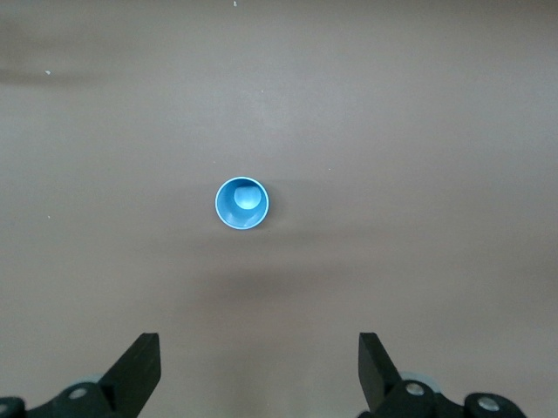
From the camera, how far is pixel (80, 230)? 605 mm
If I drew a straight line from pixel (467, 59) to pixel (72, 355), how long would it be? 902 mm
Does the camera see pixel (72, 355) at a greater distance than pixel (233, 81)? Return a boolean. true
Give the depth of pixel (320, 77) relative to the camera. 567 mm
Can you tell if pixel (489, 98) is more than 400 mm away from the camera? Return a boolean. true
